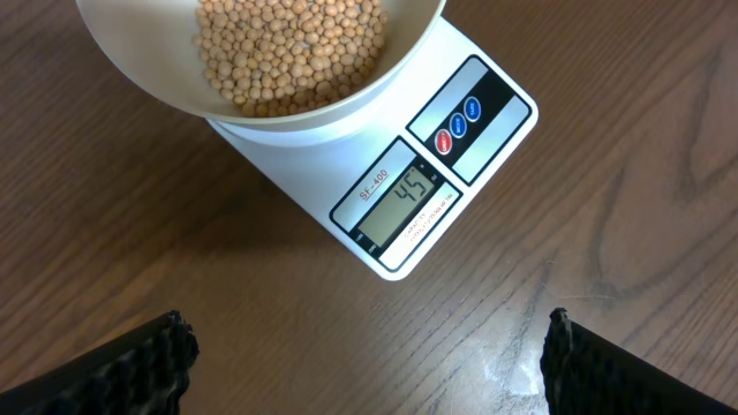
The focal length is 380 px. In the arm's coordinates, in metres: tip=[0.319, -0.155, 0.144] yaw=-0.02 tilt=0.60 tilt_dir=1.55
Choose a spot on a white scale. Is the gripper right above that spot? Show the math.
White scale: at (385, 183)
Spot straight below the gripper: (370, 291)
Gap right in the image ≈ 0.010 m
Gap up in the image ≈ 0.068 m
Image right, in the arm's axes = (cos(yaw), sin(yaw)) = (cos(-0.02), sin(-0.02)) = (1.000, -0.020)
Image up, in the arm's axes = (-sin(yaw), cos(yaw)) = (0.020, 1.000)
Move = gap right · image right + gap up · image up = 0.010 · (1.000, -0.020) + 0.068 · (0.020, 1.000) = (0.011, 0.068) m
New position = tip + move = (0.319, -0.155) + (0.011, 0.068) = (0.330, -0.087) m
Distance to move = √(0.011² + 0.068²) = 0.069 m
Lined up (within 0.02 m)? 0.069 ≥ 0.02, so no
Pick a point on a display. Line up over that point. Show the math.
Display: at (411, 190)
Spot straight below the gripper: (370, 291)
Gap right in the image ≈ 0.026 m
Gap up in the image ≈ 0.065 m
Image right, in the arm's axes = (cos(yaw), sin(yaw)) = (cos(-0.02), sin(-0.02)) = (1.000, -0.020)
Image up, in the arm's axes = (-sin(yaw), cos(yaw)) = (0.020, 1.000)
Move = gap right · image right + gap up · image up = 0.026 · (1.000, -0.020) + 0.065 · (0.020, 1.000) = (0.027, 0.064) m
New position = tip + move = (0.319, -0.155) + (0.027, 0.064) = (0.346, -0.091) m
Distance to move = √(0.027² + 0.064²) = 0.069 m
Lined up before the move (within 0.02 m)? 0.069 ≥ 0.02, so no
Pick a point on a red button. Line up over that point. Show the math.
Red button: at (442, 136)
Spot straight below the gripper: (370, 291)
Gap right in the image ≈ 0.046 m
Gap up in the image ≈ 0.100 m
Image right, in the arm's axes = (cos(yaw), sin(yaw)) = (cos(-0.02), sin(-0.02)) = (1.000, -0.020)
Image up, in the arm's axes = (-sin(yaw), cos(yaw)) = (0.020, 1.000)
Move = gap right · image right + gap up · image up = 0.046 · (1.000, -0.020) + 0.100 · (0.020, 1.000) = (0.048, 0.099) m
New position = tip + move = (0.319, -0.155) + (0.048, 0.099) = (0.367, -0.056) m
Distance to move = √(0.048² + 0.099²) = 0.110 m
Lined up before the move (within 0.02 m)? 0.110 ≥ 0.02, so no
